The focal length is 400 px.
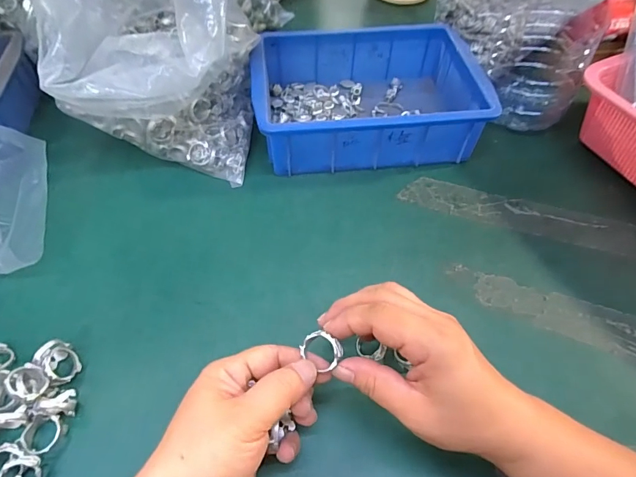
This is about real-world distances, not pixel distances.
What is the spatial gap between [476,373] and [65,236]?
0.38m

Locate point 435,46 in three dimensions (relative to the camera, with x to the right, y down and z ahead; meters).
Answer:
(0.146, -0.239, 0.493)

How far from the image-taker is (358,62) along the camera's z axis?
19.75 inches

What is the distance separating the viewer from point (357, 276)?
1.179ft

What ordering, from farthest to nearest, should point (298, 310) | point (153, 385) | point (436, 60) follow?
point (436, 60), point (298, 310), point (153, 385)

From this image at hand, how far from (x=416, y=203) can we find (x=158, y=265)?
260 mm

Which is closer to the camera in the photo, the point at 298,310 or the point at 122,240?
the point at 298,310

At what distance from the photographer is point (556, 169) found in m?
0.45

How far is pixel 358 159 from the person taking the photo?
423 millimetres

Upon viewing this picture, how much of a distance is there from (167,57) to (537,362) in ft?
1.29

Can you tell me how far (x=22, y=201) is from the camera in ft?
1.24

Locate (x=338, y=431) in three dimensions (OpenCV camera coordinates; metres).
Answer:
(0.015, 0.138, 0.283)

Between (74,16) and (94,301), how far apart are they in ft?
0.83

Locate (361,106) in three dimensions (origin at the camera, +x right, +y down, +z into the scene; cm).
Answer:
(5.3, -16.3, 49.0)

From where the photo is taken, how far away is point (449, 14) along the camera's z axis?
1.613ft

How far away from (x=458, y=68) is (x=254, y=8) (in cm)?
29.8

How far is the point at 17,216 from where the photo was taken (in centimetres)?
37.4

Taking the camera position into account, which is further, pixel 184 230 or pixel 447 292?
pixel 184 230

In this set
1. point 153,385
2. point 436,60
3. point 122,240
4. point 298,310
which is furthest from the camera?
point 436,60

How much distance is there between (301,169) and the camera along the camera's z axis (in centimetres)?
42.8

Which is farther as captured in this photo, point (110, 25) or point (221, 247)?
point (110, 25)

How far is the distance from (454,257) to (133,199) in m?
0.33

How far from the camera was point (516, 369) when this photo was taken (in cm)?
31.2
